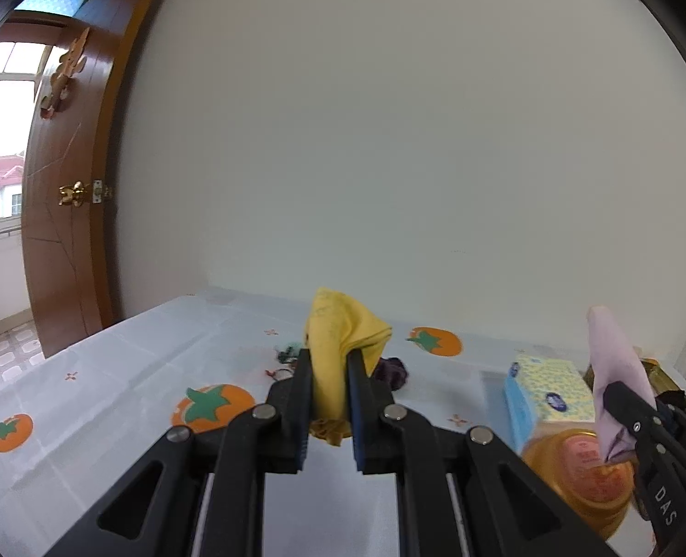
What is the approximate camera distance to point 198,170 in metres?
0.502

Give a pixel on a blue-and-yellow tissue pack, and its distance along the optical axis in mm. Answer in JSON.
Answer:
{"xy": [547, 394], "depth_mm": 194}

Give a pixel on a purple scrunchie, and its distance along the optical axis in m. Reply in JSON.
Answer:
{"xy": [391, 372], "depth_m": 0.269}

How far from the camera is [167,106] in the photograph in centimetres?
48.1

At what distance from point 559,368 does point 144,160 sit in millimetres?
895

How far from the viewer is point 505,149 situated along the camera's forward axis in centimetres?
36.5

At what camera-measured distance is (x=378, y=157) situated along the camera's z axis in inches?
16.58

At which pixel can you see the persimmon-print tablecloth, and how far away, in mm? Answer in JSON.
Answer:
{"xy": [109, 387], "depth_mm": 194}

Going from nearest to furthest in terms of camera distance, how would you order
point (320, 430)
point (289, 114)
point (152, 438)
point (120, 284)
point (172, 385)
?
1. point (320, 430)
2. point (152, 438)
3. point (172, 385)
4. point (289, 114)
5. point (120, 284)

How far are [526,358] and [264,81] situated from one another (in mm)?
611

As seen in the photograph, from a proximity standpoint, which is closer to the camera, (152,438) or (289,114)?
(152,438)

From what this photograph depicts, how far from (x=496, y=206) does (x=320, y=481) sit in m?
0.436

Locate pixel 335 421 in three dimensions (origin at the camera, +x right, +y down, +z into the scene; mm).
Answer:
(-2, 53, 94)

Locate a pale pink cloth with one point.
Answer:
(614, 364)

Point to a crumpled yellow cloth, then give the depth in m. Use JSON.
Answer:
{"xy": [338, 341], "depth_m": 0.118}

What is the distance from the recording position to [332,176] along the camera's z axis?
0.447 meters

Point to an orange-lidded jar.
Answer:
(582, 474)

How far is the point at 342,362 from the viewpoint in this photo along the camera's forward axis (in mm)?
113

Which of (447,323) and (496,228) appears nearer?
(496,228)

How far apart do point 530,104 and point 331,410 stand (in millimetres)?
527

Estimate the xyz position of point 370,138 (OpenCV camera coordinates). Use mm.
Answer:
(47, -228, 416)

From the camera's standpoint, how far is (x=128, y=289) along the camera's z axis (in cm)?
64.6

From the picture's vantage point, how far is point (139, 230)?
0.581 m
